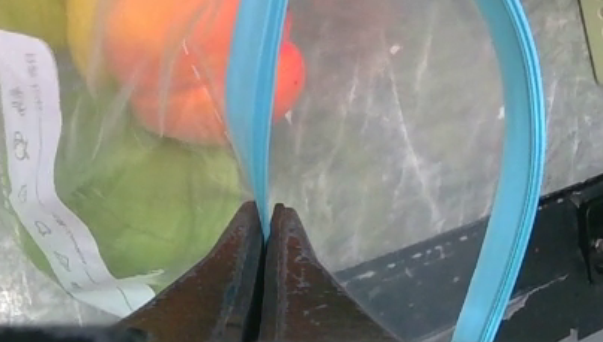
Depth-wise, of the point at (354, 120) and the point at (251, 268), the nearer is the point at (251, 268).
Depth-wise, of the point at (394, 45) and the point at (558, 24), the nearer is the point at (394, 45).
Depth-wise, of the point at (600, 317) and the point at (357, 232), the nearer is the point at (357, 232).
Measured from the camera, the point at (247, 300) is 9.3 centimetres away.
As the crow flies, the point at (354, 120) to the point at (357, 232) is 7.4 centimetres.
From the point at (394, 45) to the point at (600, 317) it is 30.4 centimetres.
